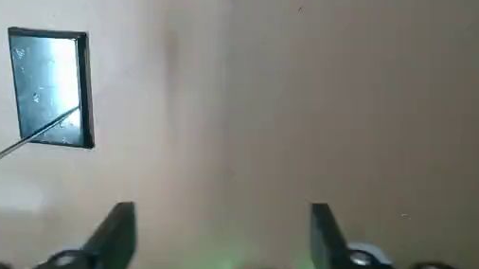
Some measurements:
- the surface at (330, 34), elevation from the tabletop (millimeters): 0
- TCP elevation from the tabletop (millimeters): 447
